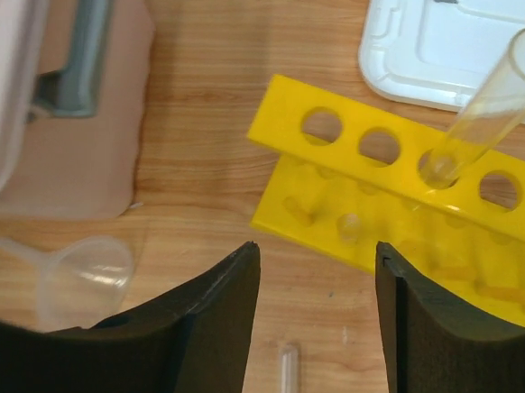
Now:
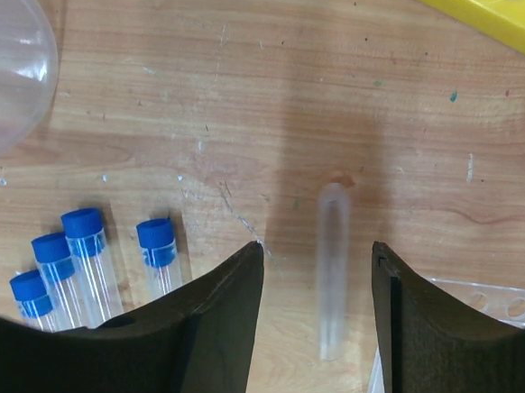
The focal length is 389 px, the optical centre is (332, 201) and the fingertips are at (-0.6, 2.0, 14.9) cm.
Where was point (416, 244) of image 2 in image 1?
[317, 386]
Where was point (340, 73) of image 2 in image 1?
[270, 284]
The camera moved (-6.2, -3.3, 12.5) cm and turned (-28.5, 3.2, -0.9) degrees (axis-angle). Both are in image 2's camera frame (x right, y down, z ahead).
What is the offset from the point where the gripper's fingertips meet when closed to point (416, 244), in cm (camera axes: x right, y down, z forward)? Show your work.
Match in image 1: (317, 386)
Lens distortion: small
Corrected for the turn = (317, 386) rotated by (28.5, -3.2, 0.9) degrees = (296, 180)
Disparity in x = 296 - 416 = -120 px
Pixels from centre = 296 - 332 = -36 px
Depth = (focal length * move right - pixels from centre * move ahead) / disparity = (389 * (-6.2) - (-36) * 12.5) / (-120) = (-2411.8 - (-450)) / (-120) = -1961.8 / (-120) = 16.3 cm
Right of the camera = (x - centre x) * depth / focal length = (416 - 332) * 16.3 / 389 = 3.5 cm
Down from the camera = (y - centre y) * depth / focal length = (244 - 201) * 16.3 / 389 = 1.8 cm
From the fingertips = (right, down, depth) - fingertips = (3.5, 1.8, 16.3) - (-0.6, 2.0, 14.9) = (4.1, -0.2, 1.4) cm
Would closing now pinch that exact spot? maybe
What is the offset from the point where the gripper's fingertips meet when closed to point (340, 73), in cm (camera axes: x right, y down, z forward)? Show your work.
Match in image 1: (270, 284)
Lens distortion: small
Corrected for the turn = (270, 284) rotated by (28.5, -3.2, 0.9) degrees = (246, 85)
Disparity in x = 246 - 340 = -94 px
Pixels from centre = 246 - 332 = -86 px
Depth = (focal length * move right - pixels from centre * move ahead) / disparity = (389 * (-6.2) - (-86) * 12.5) / (-94) = (-2411.8 - (-1075)) / (-94) = -1336.8 / (-94) = 14.2 cm
Right of the camera = (x - centre x) * depth / focal length = (340 - 332) * 14.2 / 389 = 0.3 cm
Down from the camera = (y - centre y) * depth / focal length = (73 - 201) * 14.2 / 389 = -4.7 cm
From the fingertips = (right, down, depth) - fingertips = (0.3, -4.7, 14.2) - (-0.6, 2.0, 14.9) = (0.9, -6.7, -0.7) cm
Would closing now pinch that exact spot? no
